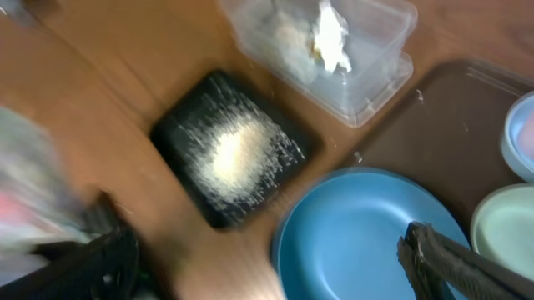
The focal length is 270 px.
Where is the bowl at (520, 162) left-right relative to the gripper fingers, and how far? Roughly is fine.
Right 11 in
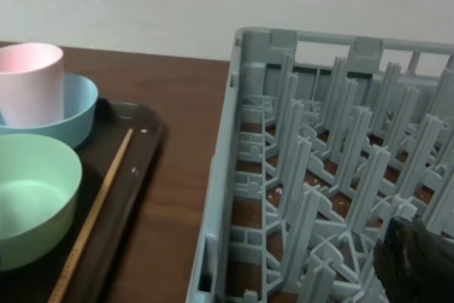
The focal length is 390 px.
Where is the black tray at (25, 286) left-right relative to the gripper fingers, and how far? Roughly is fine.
Left 4 in
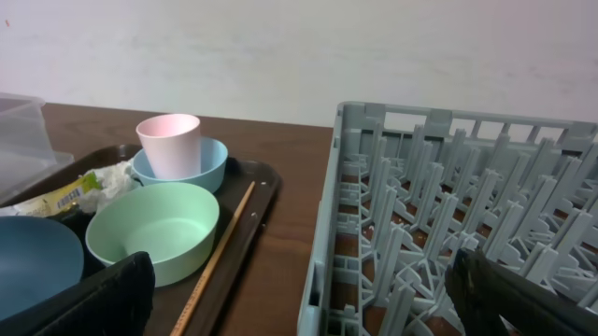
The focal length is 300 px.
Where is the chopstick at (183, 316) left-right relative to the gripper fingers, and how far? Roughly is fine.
Left 4 in
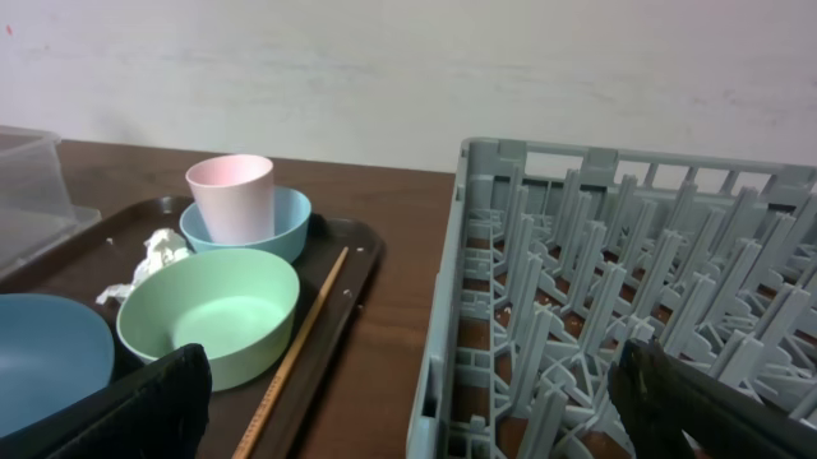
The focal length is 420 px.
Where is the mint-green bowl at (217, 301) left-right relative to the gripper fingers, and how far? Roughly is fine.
Left 6 in
